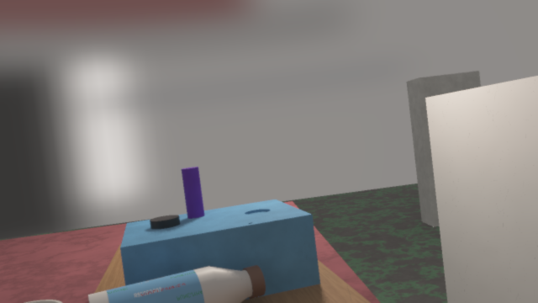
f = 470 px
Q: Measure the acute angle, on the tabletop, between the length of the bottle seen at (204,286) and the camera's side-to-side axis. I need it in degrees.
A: ~24 deg
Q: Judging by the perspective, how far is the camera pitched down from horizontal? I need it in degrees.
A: ~2 deg
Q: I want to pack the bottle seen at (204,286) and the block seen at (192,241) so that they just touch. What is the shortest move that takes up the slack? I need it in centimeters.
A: ~0.6 centimeters
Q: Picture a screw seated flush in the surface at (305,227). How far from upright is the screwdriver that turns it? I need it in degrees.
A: ~90 deg
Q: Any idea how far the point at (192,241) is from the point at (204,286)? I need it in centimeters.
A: ~6.1 centimeters
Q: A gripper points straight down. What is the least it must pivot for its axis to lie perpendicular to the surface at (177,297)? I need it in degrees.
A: ~64 deg
